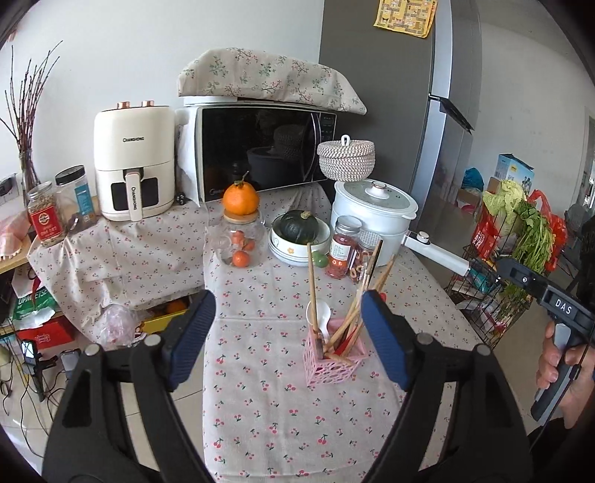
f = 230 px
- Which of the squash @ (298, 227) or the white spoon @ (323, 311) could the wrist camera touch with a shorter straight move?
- The white spoon
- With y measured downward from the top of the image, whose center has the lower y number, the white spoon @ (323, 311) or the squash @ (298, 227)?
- The squash
